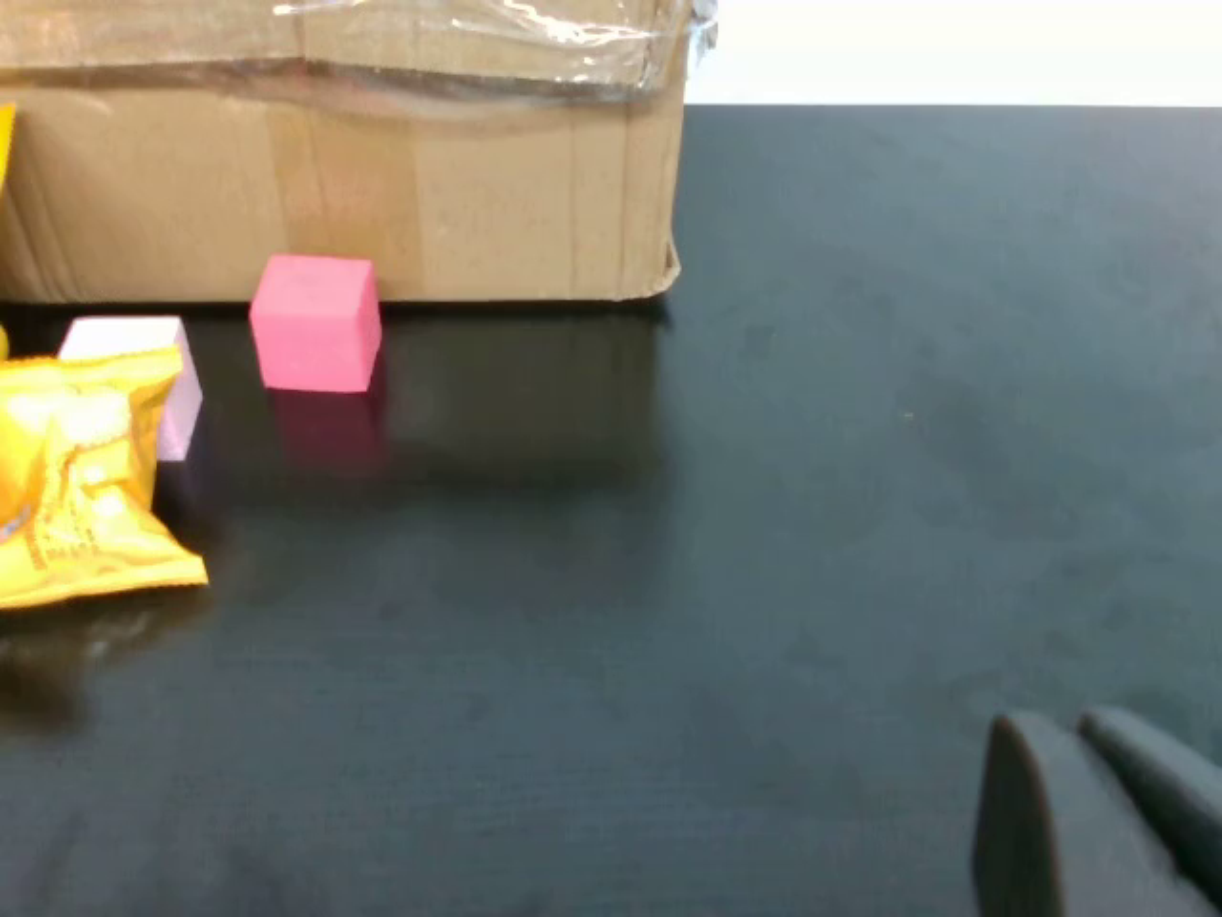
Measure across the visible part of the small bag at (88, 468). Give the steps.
True span ≈ 7.1 cm
Opposite edges: (76, 363), (103, 593)
Span in the image = √((103 - 76)² + (593 - 363)²) = 232 px
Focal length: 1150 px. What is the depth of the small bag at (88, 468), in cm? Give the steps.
Depth = focal length × true span / span in the image = 1150 × 7.1 / 232 = 35.2 cm
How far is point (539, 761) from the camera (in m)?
0.320
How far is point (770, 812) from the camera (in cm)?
31.2
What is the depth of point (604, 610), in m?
0.361
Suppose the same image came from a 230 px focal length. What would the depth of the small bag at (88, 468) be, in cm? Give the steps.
Depth = focal length × true span / span in the image = 230 × 7.1 / 232 = 7.0 cm
